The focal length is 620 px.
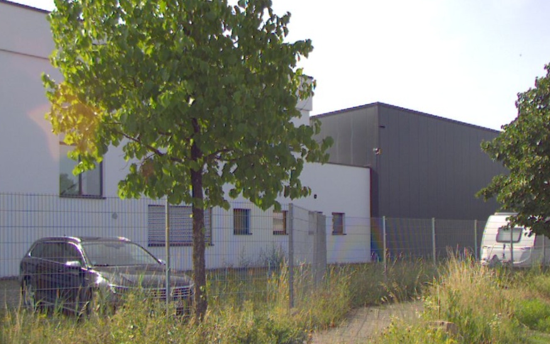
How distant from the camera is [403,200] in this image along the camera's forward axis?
36.0 metres

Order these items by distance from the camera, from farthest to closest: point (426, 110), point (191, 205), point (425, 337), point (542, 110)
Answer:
point (426, 110)
point (542, 110)
point (425, 337)
point (191, 205)

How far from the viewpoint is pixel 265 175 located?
5.23 meters

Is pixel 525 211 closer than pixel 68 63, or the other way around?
pixel 68 63

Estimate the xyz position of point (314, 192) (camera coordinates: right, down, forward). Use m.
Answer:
(1.93, 1.04, 31.38)

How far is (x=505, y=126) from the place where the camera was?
1631cm

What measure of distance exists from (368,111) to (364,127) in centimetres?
86

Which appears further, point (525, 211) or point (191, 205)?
point (525, 211)

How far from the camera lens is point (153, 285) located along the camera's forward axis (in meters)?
9.02

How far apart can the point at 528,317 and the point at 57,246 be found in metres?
9.05

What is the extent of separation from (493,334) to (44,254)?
605cm

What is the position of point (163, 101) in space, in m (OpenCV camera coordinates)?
(-0.84, -0.50, 4.59)

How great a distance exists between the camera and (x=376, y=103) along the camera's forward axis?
114ft

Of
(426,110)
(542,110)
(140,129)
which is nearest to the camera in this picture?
(140,129)

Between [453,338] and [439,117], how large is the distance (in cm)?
3301

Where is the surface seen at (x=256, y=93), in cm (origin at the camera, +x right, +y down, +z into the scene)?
(-17, -61, 517)

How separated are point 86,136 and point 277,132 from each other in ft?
5.77

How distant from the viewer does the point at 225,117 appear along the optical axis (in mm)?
4996

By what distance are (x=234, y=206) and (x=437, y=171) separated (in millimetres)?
30816

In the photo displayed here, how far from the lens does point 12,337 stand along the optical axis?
7.65m

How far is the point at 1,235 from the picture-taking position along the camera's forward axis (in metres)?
19.8

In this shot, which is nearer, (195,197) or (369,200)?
(195,197)

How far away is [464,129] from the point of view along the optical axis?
41.7m
